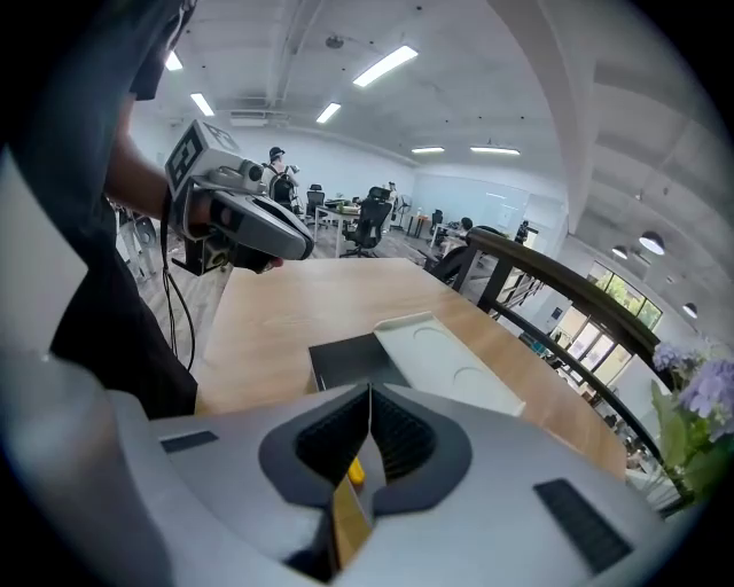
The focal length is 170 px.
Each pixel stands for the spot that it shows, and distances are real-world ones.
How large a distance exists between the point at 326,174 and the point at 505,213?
5048mm

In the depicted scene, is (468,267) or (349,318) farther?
(468,267)

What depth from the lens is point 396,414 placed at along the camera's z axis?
72 mm

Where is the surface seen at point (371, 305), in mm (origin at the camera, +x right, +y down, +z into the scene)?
(5, 26, 488)

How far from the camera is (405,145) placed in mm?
4630

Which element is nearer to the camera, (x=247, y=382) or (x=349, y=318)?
(x=247, y=382)

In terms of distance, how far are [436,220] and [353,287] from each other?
5.260 metres

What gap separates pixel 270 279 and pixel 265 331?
0.783ft

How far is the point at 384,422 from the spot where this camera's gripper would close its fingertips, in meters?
0.034

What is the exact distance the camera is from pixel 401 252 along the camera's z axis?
3708mm

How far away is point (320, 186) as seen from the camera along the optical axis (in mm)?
4380

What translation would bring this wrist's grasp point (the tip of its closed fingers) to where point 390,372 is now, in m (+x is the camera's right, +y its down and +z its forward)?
(0.045, 0.084, 0.192)

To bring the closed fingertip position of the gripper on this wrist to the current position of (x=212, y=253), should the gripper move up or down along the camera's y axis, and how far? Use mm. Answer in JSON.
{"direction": "up", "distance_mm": 99}

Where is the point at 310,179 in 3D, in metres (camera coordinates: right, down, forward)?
(-1.710, -3.400, 4.330)

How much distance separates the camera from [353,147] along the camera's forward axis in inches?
168.57

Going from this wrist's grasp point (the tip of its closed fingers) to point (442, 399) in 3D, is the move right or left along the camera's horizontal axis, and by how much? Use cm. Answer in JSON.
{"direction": "right", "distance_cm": 4.3}

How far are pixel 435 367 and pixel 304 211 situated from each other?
201.43 inches

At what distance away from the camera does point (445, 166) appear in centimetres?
438.9

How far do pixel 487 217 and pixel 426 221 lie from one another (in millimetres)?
1887

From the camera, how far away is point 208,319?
4.016ft

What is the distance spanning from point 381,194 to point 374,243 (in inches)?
28.61

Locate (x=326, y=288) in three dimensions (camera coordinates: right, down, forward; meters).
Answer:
(-0.132, -0.025, 0.525)

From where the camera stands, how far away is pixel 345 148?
4230 millimetres

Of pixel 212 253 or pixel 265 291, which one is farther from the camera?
pixel 265 291

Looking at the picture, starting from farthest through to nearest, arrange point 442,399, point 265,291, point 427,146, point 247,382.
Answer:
1. point 427,146
2. point 265,291
3. point 247,382
4. point 442,399

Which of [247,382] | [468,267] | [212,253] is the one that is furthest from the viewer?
[468,267]

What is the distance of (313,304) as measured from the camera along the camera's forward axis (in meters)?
0.445
